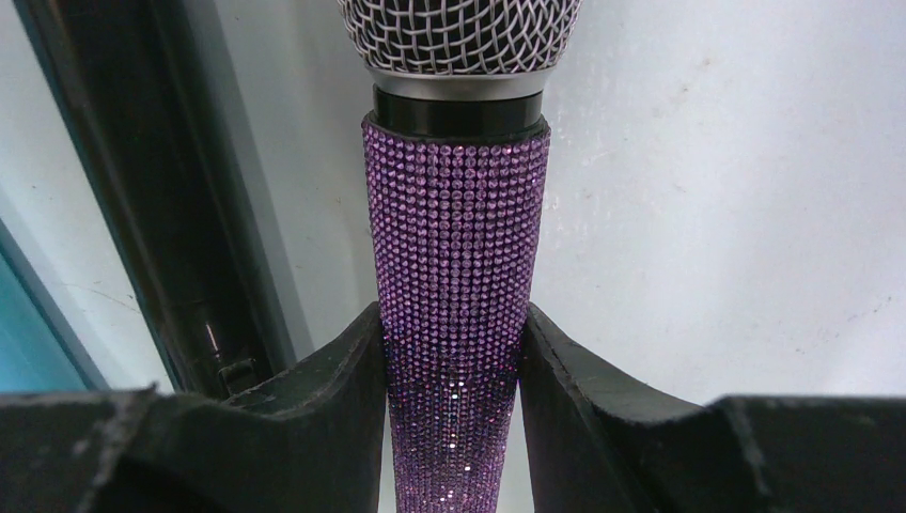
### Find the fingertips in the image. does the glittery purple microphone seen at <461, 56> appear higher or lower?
higher

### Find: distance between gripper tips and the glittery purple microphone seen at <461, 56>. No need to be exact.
roughly 0.09 m

